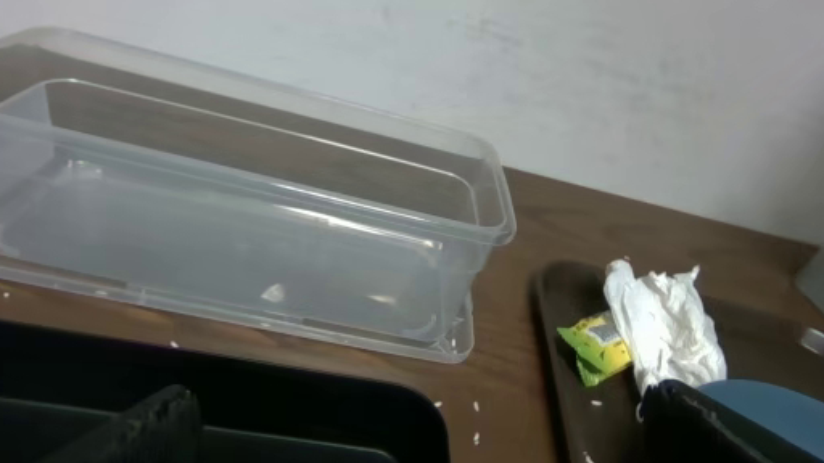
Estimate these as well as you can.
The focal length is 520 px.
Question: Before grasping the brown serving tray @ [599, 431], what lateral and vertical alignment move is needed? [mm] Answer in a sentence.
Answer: In the plane normal to the approach direction, the tool must move to align with the brown serving tray by 110 mm to the right and 178 mm down.

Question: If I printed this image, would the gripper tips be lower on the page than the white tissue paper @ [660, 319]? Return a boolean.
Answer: True.

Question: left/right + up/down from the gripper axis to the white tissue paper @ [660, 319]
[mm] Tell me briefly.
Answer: You'd move 168 mm to the right and 145 mm down.

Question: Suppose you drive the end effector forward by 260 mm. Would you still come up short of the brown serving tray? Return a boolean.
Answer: False

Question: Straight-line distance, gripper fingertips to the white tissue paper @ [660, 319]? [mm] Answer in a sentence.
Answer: The separation between the fingertips and the white tissue paper measures 317 mm.

